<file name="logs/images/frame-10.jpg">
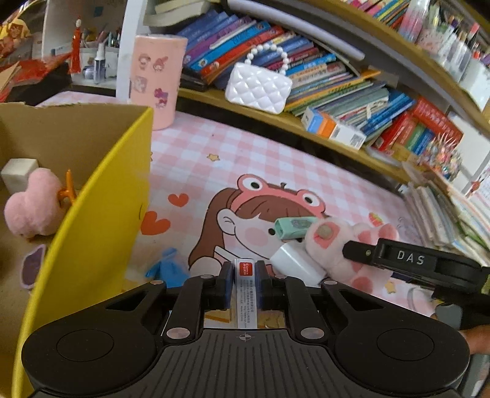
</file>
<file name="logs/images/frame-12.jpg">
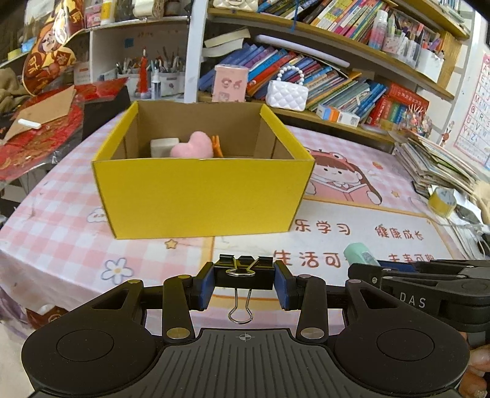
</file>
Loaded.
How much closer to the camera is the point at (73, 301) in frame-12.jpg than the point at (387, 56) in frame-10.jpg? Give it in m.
0.181 meters
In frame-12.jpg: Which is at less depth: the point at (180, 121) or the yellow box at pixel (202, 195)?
the yellow box at pixel (202, 195)
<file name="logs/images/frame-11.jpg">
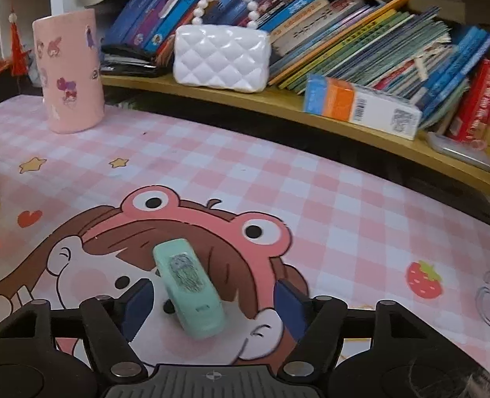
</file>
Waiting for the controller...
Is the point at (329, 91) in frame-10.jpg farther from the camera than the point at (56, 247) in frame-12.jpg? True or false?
true
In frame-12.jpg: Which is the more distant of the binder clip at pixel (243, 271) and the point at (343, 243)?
the point at (343, 243)
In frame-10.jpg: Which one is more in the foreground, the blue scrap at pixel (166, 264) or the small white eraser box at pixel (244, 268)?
the small white eraser box
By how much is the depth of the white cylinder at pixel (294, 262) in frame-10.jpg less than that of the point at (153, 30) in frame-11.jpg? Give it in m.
0.211 meters
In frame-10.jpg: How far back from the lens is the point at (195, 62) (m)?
0.440 meters
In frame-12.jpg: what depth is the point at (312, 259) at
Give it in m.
0.298 meters
